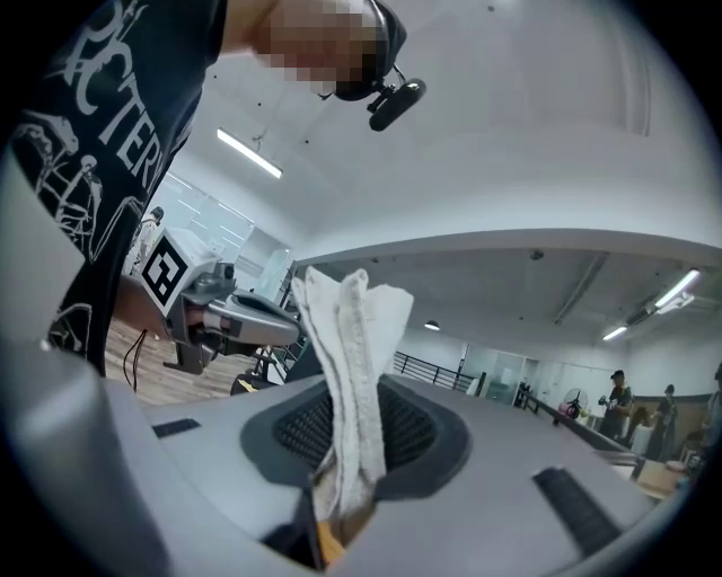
(1) The spot at (229, 201) or the spot at (457, 228), which one's closer?
Solution: The spot at (457, 228) is in front.
(2) how far apart the spot at (457, 228) and the spot at (309, 220)
Solution: Just about 10.6 feet.
(3) I need to know: is the spot at (339, 175) over 6 feet from the camera? (Y/N)
Solution: Y
(4) Say the depth of the spot at (264, 292).
Solution: 10.8 feet.
(5) Compute the depth of the spot at (309, 220) in camera coordinates.
Solution: The spot at (309, 220) sits about 11.7 feet away.
(6) If I drew a straight line from the spot at (339, 175) to the spot at (494, 245), how long would it be?
Solution: It's about 9.2 feet.
(7) depth of the spot at (481, 209)
Solution: 3.5 feet from the camera.
(8) Judging from the image, how far is the spot at (229, 201) from the spot at (264, 292)?
Solution: My estimate is 6.3 feet.
